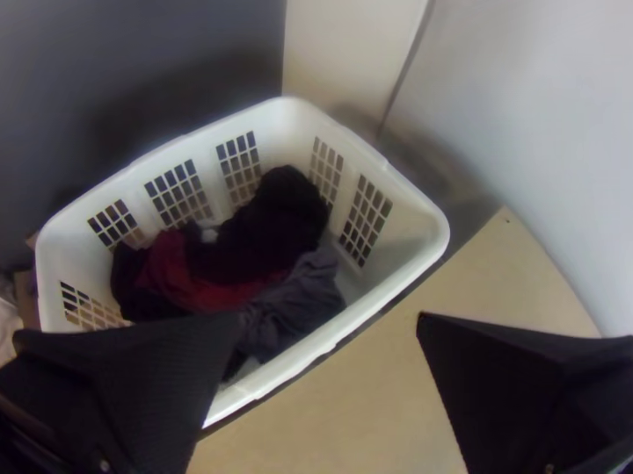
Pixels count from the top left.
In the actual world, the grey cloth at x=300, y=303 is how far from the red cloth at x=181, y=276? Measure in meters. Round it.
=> About 0.21 m
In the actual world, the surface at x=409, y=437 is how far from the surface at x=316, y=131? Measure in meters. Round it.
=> About 0.49 m
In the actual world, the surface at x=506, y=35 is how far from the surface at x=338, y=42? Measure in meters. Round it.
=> About 0.53 m
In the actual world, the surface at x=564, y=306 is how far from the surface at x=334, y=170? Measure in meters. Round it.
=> About 0.47 m
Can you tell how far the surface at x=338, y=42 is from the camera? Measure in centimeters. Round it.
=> About 76 cm
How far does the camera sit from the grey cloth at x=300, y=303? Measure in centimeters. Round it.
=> About 50 cm
